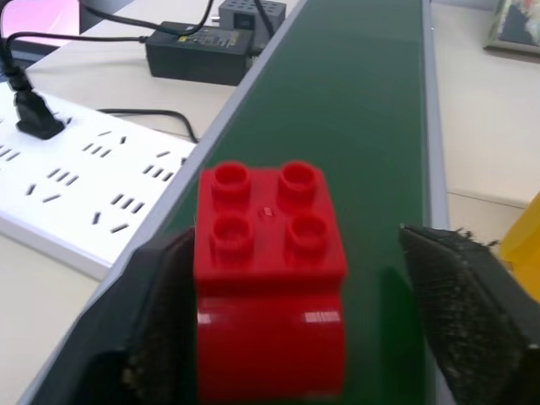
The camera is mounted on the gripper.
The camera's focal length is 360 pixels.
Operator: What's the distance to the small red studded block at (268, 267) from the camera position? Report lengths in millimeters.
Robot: The small red studded block at (268, 267) sits about 77 millimeters away.
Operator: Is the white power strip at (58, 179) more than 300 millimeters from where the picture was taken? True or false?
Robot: false
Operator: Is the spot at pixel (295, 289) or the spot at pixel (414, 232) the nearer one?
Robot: The closer one is the spot at pixel (295, 289).
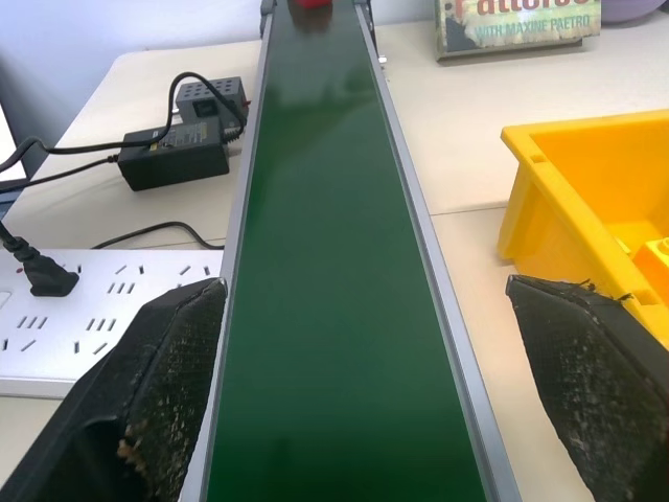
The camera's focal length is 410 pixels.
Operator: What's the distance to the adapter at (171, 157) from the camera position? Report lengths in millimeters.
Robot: The adapter at (171, 157) sits about 341 millimeters away.
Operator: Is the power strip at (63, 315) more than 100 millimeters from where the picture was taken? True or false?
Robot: true
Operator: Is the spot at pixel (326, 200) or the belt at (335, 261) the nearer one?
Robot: The closer one is the belt at (335, 261).
